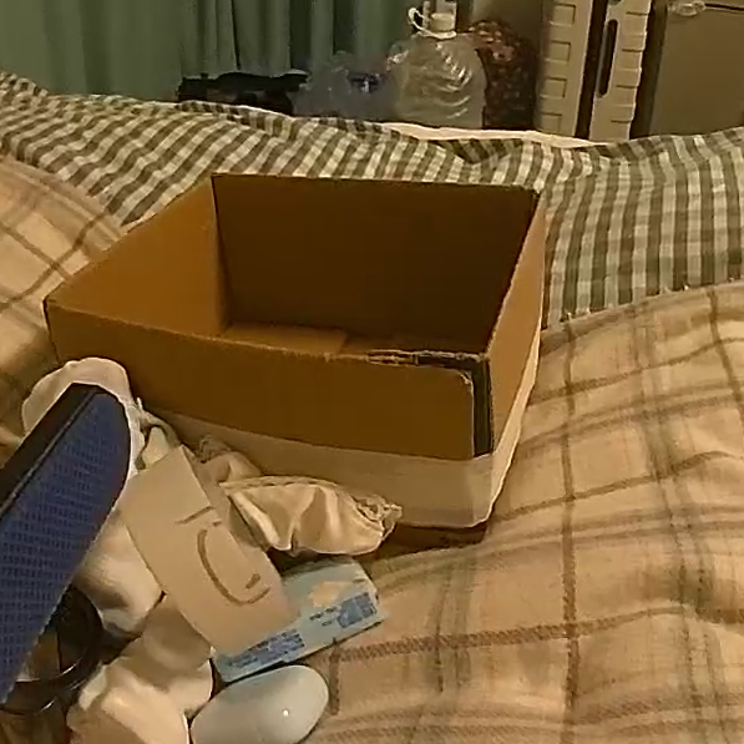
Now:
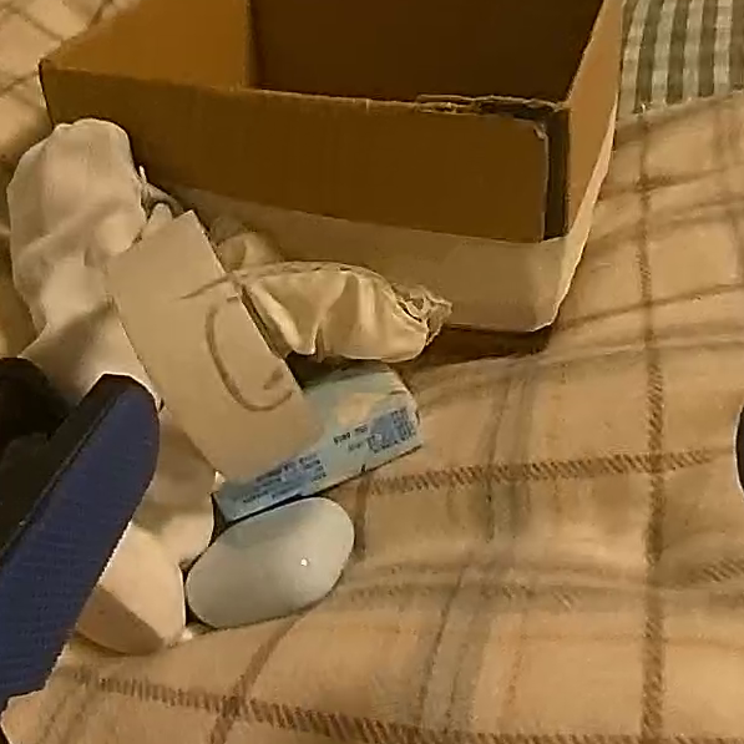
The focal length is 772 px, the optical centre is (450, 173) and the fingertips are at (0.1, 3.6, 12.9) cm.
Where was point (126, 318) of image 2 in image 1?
[131, 527]
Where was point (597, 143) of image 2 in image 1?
[521, 367]
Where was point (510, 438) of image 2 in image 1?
[452, 614]
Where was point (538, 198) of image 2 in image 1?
[468, 428]
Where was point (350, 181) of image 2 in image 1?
[314, 415]
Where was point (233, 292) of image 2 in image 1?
[218, 515]
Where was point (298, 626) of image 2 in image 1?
out of view
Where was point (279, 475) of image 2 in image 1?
[266, 646]
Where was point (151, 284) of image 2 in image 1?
[152, 512]
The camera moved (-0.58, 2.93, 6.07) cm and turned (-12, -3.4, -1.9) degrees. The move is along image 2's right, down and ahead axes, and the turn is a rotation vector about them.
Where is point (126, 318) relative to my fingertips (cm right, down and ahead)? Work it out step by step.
Match in image 1: (131, 527)
Lens distortion: too large to triangulate
Estimated depth ~ 17.9 cm
Right of the camera ~ -8.1 cm
Down from the camera ~ 3.6 cm
Offset = (right, down, depth) - fingertips = (-8.1, 3.6, 17.9) - (0.1, 3.6, 12.9) = (-8.2, 0.0, 5.0) cm
Between the fingers? no
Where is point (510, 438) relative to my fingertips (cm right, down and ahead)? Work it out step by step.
Match in image 1: (452, 614)
Lens distortion: too large to triangulate
Estimated depth ~ 22.7 cm
Right of the camera ~ 1.9 cm
Down from the camera ~ 8.2 cm
Offset = (right, down, depth) - fingertips = (1.9, 8.2, 22.7) - (0.1, 3.6, 12.9) = (1.8, 4.6, 9.8) cm
Between the fingers? no
